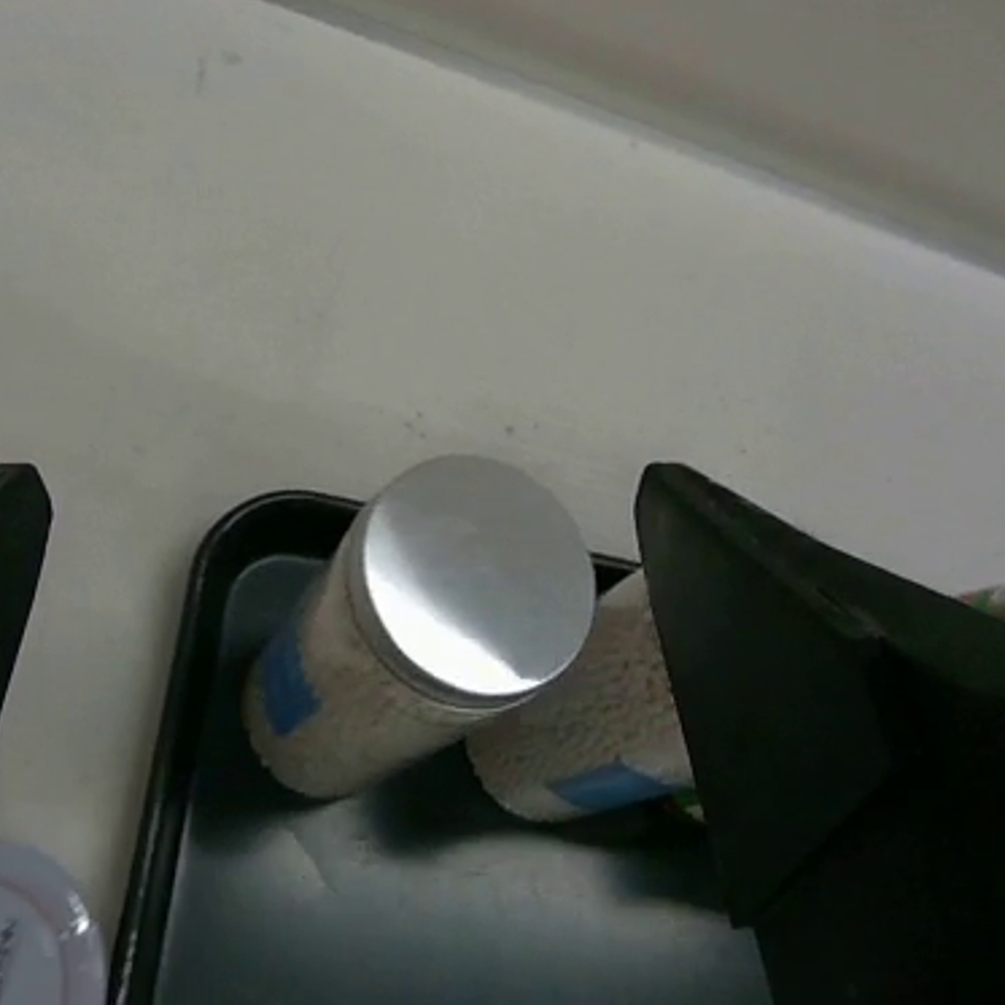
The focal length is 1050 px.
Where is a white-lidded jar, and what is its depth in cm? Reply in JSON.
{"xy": [454, 599], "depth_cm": 23.4}
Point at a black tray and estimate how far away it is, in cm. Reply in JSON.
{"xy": [400, 895], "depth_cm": 34.2}
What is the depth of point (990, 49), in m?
0.512
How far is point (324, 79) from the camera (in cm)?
51.1
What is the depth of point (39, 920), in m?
0.227
